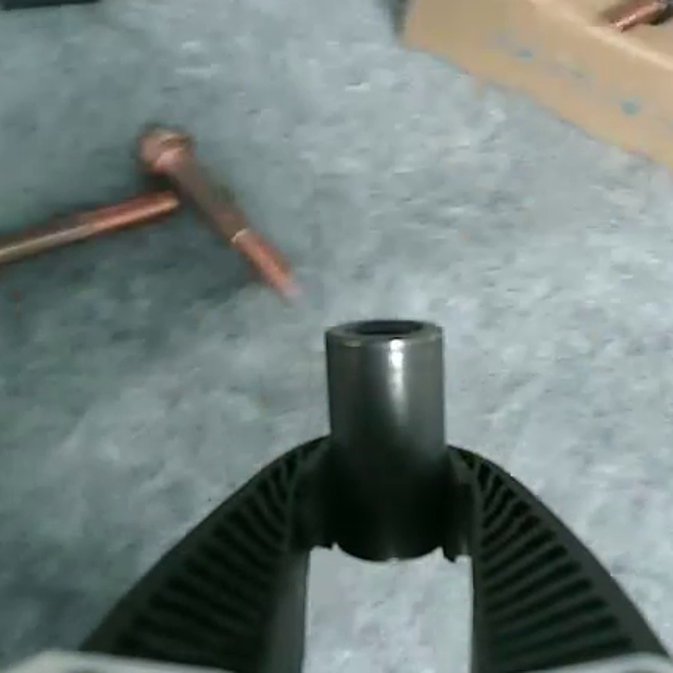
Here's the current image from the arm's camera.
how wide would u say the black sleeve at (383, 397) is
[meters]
Around 0.018 meters across.

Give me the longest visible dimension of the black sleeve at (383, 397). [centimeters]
Estimated 3.7 centimeters.

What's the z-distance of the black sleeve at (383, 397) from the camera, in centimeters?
It's 10.2 centimeters away.

